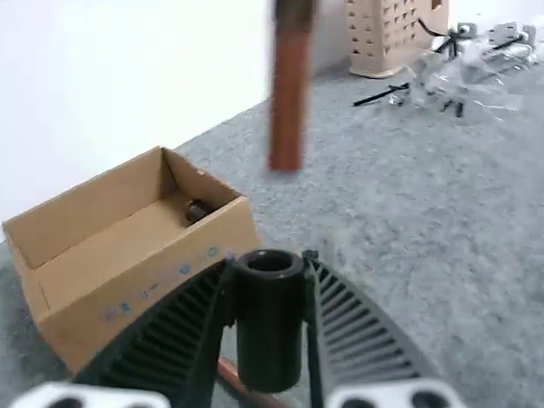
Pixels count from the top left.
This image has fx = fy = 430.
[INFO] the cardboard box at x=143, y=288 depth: 28.0 cm
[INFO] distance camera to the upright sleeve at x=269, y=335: 12.0 cm
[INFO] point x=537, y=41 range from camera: 51.3 cm
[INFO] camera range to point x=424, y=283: 27.2 cm
